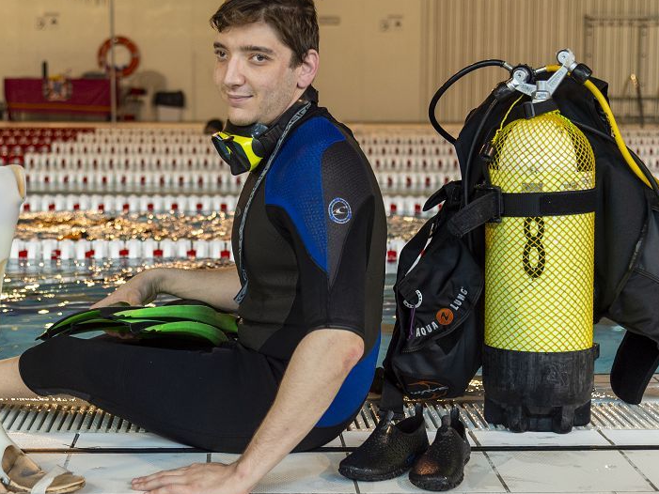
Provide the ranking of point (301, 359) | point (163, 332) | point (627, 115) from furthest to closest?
point (627, 115) → point (163, 332) → point (301, 359)

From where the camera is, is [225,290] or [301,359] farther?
[225,290]

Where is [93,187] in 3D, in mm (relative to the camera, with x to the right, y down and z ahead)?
(-2175, -550, 10314)

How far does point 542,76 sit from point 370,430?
1057 millimetres

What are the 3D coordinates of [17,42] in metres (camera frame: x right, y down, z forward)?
(-5.72, -3.75, 20.41)

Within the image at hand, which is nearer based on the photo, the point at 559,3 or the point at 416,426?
the point at 416,426

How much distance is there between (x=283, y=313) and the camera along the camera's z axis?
270cm

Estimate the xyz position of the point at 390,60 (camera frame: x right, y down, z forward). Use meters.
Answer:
(1.15, -3.50, 21.17)

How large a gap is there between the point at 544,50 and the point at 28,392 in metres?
19.1

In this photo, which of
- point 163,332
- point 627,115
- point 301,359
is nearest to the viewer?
point 301,359

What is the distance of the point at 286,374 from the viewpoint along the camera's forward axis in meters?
2.44

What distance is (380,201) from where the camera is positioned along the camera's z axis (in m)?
2.66

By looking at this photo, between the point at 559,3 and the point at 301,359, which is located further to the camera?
the point at 559,3

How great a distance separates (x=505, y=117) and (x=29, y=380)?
1466mm

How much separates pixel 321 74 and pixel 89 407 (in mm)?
18283

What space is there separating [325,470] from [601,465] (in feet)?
2.23

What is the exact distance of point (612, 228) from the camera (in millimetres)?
3002

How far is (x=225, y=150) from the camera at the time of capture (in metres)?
2.72

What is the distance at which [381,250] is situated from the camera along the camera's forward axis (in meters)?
2.68

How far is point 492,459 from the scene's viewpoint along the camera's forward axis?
2.84 meters

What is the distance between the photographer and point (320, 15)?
20224 mm

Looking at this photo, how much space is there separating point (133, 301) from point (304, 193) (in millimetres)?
954

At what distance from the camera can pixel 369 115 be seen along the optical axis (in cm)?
2138
